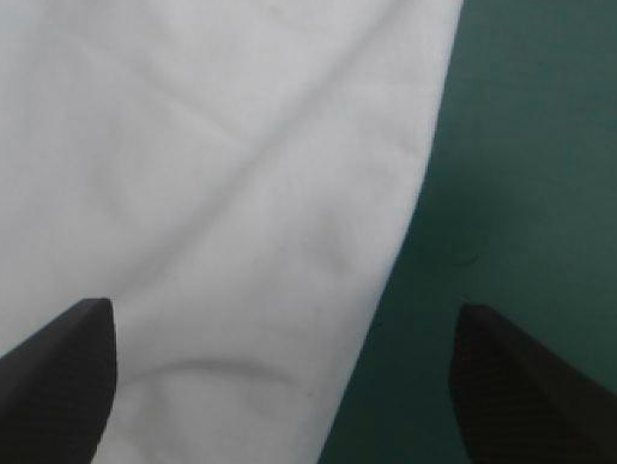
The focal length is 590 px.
Work out how far pixel [596, 429] is from the camera's viewpoint. (in mm)
80
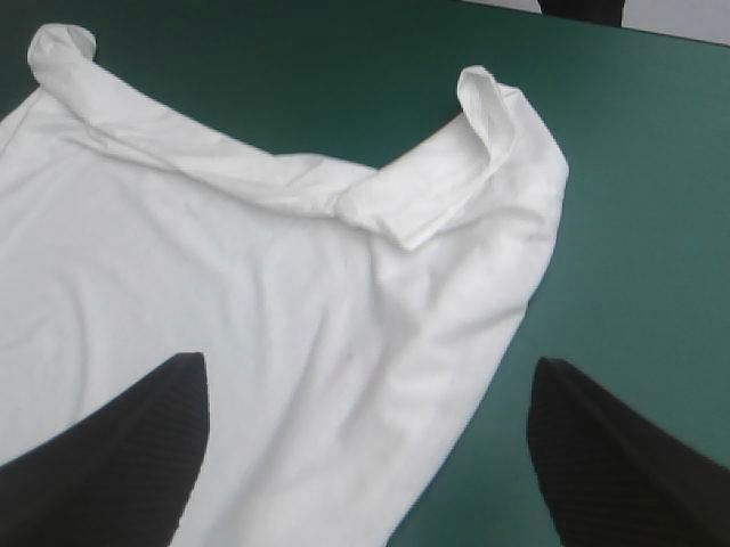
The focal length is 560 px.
Work out how far the shirt at [228, 284] is from the camera's viewpoint. (in mm)
432
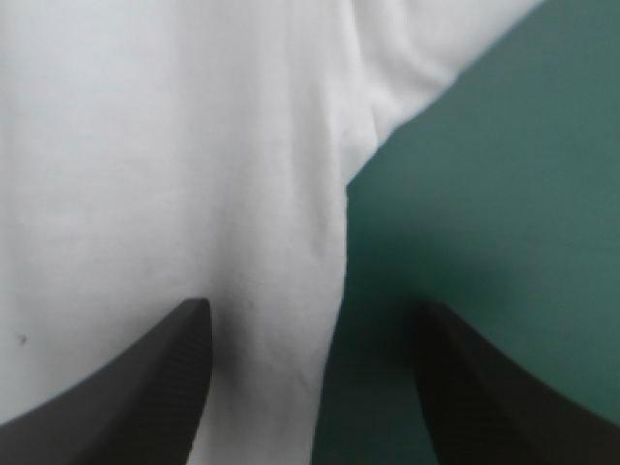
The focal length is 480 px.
Work out how far the T-shirt at [146, 146] is from the camera's viewpoint. (in mm)
116
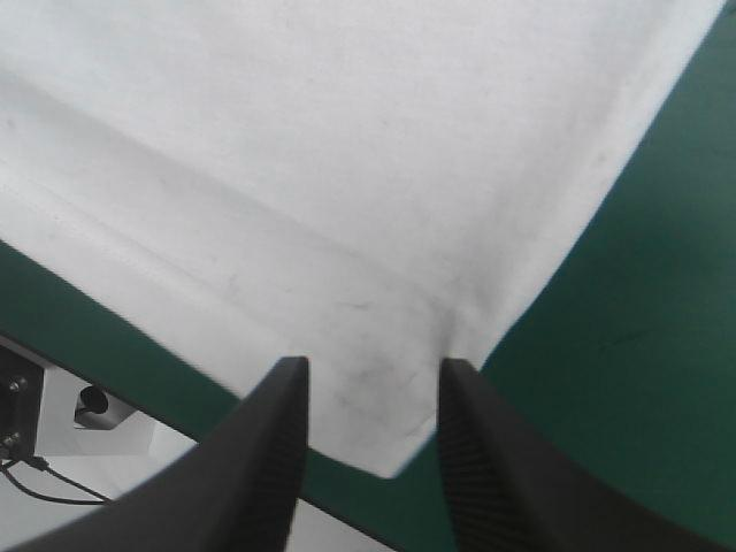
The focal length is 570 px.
Work out how far pixel [510, 477] is from the camera's viewpoint. (in mm)
76
